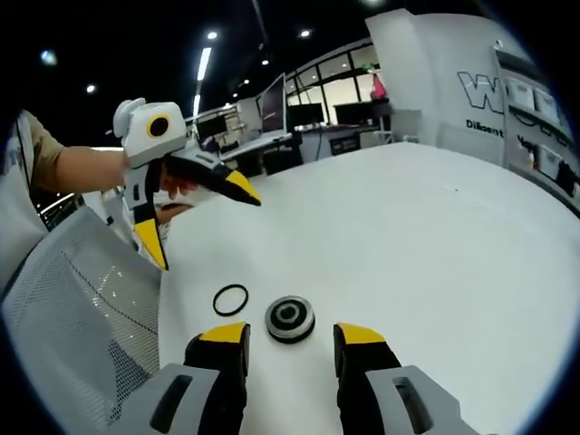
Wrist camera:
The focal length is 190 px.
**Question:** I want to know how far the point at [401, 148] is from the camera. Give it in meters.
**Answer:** 0.701 meters

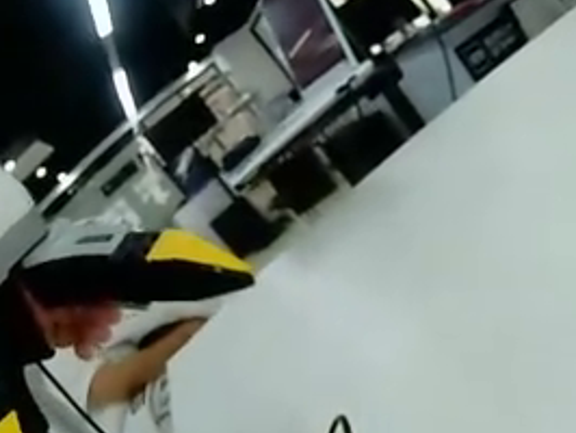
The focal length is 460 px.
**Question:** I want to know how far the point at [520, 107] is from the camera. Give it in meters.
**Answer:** 0.429 meters

